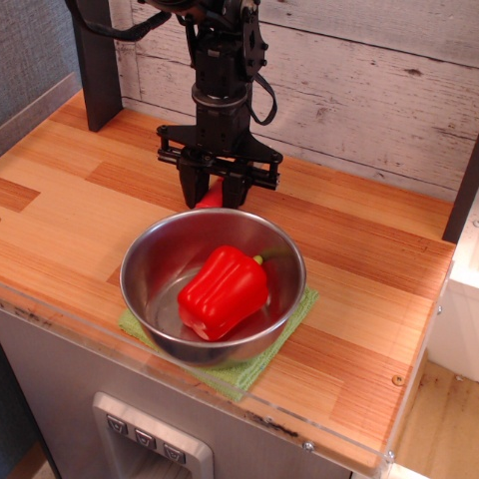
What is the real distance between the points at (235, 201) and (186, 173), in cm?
4.5
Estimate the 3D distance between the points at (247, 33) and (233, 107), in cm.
5.4
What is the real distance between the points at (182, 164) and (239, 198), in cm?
5.3
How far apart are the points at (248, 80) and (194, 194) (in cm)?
11.1
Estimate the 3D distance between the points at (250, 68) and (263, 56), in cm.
2.4
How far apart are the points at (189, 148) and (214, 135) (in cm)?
3.6
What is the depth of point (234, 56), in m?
0.403
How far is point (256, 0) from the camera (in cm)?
39.0
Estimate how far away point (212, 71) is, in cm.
41.6
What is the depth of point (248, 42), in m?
0.398
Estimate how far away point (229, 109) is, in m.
0.426
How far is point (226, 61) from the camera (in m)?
0.406
